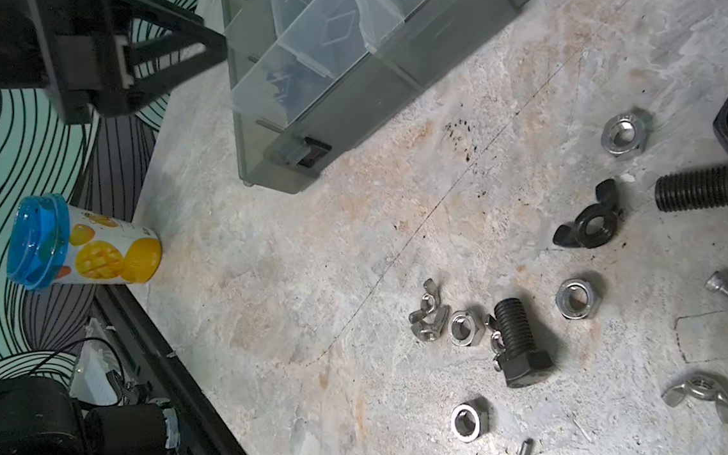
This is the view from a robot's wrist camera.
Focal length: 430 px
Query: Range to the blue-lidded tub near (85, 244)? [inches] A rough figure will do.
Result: Approximately 20 in
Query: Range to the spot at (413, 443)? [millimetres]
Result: Approximately 254 mm
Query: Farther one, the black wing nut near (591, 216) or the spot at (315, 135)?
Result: The spot at (315, 135)
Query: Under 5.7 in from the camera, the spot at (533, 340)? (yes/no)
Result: No
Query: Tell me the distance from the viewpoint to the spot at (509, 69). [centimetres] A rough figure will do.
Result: Approximately 26 cm
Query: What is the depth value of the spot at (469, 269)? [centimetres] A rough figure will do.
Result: Approximately 25 cm
